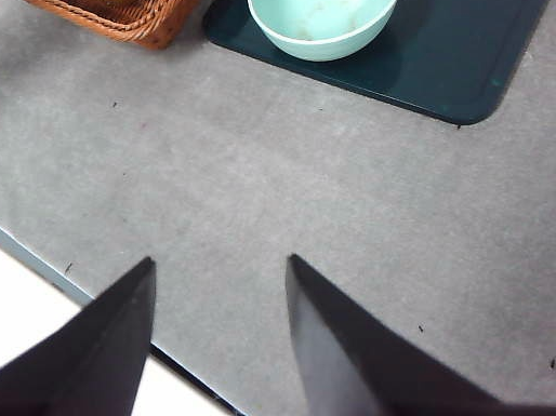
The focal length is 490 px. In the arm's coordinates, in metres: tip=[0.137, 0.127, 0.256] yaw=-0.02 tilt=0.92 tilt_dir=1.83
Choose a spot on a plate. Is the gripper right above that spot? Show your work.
Plate: pixel (470, 39)
Going straight down, the gripper lands at: (338, 366)
Gap right in the picture ≈ 0.130 m
Gap up in the picture ≈ 0.237 m
Picture right, in the arm's axes = (cos(yaw), sin(yaw)) = (cos(-0.02), sin(-0.02)) = (1.000, -0.020)
Picture up, in the arm's axes = (-sin(yaw), cos(yaw)) = (0.020, 1.000)
Move = gap right × picture right + gap up × picture up = 0.130 × (1.000, -0.020) + 0.237 × (0.020, 1.000) = (0.135, 0.234) m
New position = tip + move = (0.137, 0.127) + (0.135, 0.234) = (0.272, 0.361) m
Distance to move = √(0.135² + 0.234²) = 0.270 m
Lined up (within 0.02 m)? 0.270 ≥ 0.02, so no
